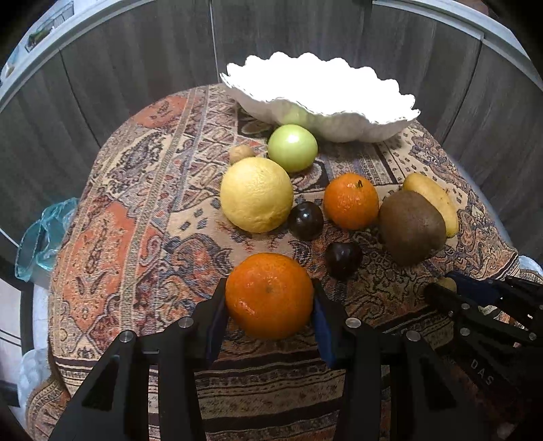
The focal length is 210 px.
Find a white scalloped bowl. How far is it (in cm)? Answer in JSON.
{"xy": [342, 103], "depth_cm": 28.7}
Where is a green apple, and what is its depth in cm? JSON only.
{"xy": [291, 146], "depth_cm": 17.7}
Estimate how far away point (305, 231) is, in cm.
15.4
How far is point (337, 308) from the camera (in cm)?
8.7
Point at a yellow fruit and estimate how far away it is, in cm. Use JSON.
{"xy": [257, 193], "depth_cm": 13.1}
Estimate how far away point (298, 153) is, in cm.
17.9
